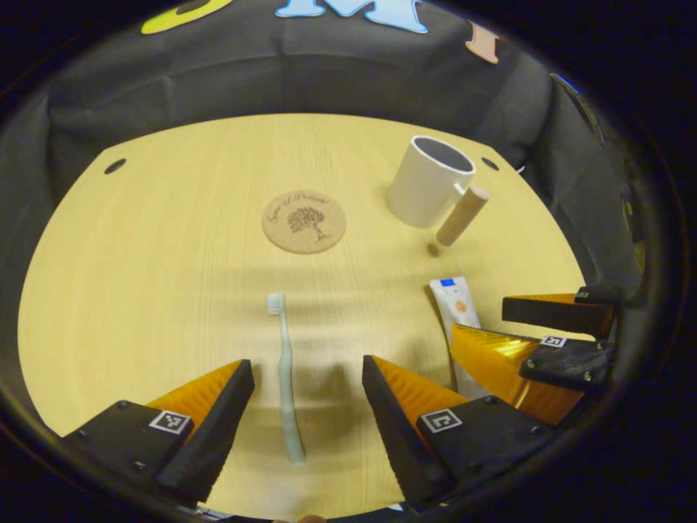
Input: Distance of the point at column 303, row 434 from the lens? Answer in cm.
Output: about 14.5 centimetres
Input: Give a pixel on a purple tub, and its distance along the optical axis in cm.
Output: I'd need a view that shows the purple tub, and this one doesn't.
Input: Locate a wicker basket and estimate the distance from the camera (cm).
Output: This photo doesn't show any wicker basket.
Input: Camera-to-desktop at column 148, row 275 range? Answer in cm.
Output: about 18.2 centimetres
